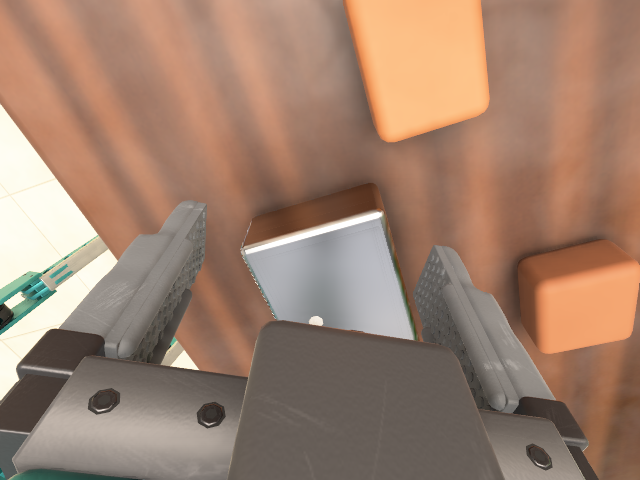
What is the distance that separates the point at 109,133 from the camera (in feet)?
0.579

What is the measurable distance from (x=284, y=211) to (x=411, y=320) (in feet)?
0.285

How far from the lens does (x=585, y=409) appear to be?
28.1 cm

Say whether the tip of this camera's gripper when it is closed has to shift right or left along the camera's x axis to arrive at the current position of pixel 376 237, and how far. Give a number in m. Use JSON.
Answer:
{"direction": "right", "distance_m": 0.026}

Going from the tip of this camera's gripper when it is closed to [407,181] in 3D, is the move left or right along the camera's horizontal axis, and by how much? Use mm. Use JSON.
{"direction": "right", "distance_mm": 46}

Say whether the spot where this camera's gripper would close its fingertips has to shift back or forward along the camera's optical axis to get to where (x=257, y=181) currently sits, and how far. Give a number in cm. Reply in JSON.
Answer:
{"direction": "forward", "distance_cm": 3.0}

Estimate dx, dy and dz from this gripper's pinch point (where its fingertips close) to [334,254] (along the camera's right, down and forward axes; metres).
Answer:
(0.008, 0.002, 0.011)

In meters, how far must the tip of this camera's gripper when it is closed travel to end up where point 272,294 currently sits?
0.039

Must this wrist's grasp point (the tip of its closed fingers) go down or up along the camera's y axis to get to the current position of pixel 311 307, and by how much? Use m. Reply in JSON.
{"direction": "down", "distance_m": 0.029}

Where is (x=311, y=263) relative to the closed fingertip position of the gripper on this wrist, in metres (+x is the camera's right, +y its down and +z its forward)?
(-0.003, 0.006, 0.013)

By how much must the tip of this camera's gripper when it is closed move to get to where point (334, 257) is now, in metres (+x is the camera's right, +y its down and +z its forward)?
(0.008, 0.003, 0.011)

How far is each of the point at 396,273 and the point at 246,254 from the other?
7.1 cm

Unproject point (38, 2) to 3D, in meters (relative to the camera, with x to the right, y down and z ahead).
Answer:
(-0.115, -0.097, 0.149)

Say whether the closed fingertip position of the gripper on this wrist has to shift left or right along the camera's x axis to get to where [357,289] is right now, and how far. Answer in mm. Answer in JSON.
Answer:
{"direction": "right", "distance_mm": 20}

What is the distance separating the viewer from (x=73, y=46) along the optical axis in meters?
0.157

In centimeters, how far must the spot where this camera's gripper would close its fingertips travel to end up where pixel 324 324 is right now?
5.2

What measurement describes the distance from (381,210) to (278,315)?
0.251 ft

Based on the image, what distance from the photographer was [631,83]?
161 mm

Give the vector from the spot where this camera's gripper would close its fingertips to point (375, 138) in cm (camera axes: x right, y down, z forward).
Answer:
(2.8, -5.4, 1.7)

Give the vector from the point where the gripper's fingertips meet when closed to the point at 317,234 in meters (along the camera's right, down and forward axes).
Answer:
(0.000, -0.007, 0.005)
